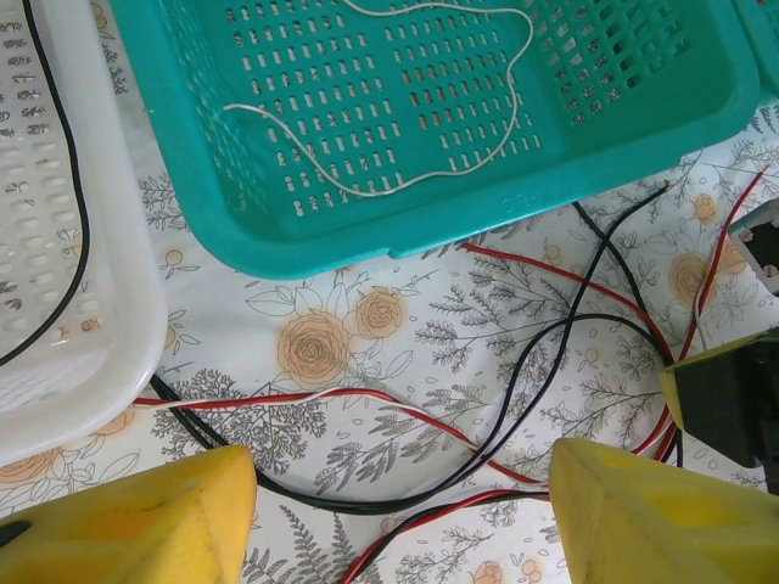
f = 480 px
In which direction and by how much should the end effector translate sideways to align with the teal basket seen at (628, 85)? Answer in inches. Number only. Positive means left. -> -5.1
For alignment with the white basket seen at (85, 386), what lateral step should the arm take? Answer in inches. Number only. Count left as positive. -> +3.8
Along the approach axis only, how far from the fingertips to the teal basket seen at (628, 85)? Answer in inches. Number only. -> 8.7
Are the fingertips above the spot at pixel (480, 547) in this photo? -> yes
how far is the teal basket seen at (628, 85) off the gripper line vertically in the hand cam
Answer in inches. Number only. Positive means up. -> +2.4
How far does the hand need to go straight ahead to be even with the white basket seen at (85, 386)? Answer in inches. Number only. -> 1.8
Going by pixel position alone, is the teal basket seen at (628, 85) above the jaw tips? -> yes
